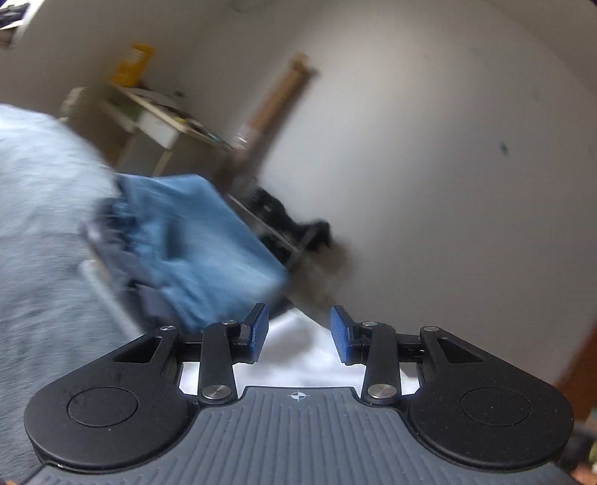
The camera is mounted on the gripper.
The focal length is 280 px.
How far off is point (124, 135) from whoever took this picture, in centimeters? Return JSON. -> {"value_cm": 104.9}
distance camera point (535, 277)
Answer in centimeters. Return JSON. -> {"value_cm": 106.3}
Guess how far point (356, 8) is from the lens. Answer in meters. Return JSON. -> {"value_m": 1.157}
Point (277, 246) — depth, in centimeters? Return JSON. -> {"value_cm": 116.8}
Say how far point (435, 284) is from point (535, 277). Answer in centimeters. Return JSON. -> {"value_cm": 62.1}
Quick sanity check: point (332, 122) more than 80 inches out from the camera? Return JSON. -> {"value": false}
